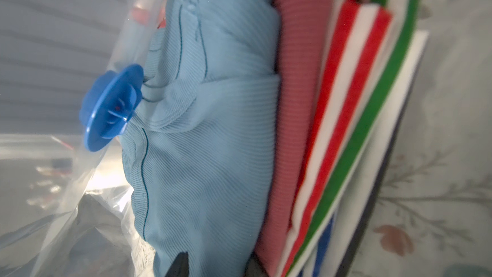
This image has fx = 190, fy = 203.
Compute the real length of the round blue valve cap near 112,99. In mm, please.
~49mm
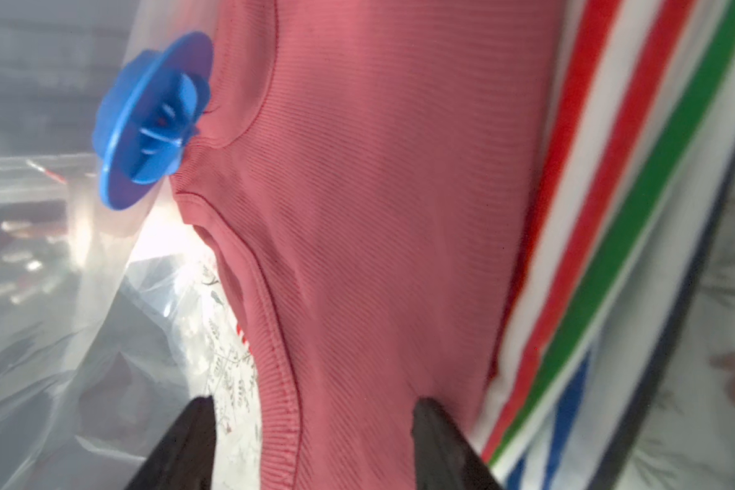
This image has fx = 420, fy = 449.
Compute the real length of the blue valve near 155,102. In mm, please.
~46mm
